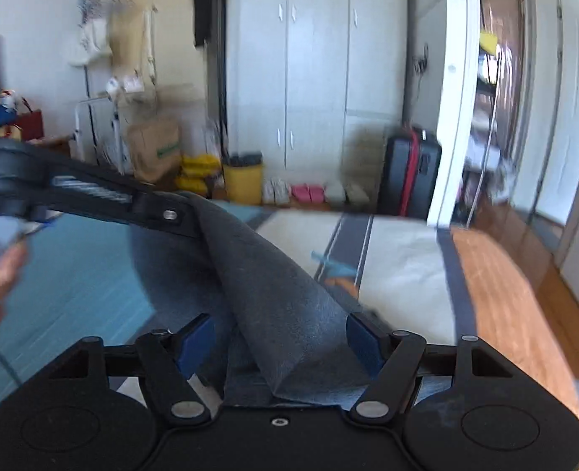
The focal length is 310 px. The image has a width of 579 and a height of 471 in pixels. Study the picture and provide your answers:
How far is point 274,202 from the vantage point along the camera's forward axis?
5.809 ft

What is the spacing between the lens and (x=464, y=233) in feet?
1.785

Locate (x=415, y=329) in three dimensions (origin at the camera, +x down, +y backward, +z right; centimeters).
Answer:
(10.7, -33.0, 14.7)

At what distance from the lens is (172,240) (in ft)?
0.602

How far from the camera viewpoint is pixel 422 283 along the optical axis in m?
0.409

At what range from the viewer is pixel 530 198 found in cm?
196.2

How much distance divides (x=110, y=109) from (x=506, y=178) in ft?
9.790

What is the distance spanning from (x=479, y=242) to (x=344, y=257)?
0.917 feet

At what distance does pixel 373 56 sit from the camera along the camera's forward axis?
5.216ft

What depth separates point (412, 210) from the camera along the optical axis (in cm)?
116.3

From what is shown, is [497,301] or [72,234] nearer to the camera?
[497,301]

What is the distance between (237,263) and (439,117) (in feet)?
4.103

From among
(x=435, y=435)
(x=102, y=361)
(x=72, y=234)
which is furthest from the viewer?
(x=72, y=234)

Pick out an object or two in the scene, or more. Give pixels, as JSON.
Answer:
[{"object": "dark grey garment", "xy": [275, 293]}]

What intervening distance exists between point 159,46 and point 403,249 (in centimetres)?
206.8

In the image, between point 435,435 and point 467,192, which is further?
point 467,192

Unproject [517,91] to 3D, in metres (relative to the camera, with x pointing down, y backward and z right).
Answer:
(-1.136, -1.759, 1.769)

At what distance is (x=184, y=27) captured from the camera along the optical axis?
1.633 m
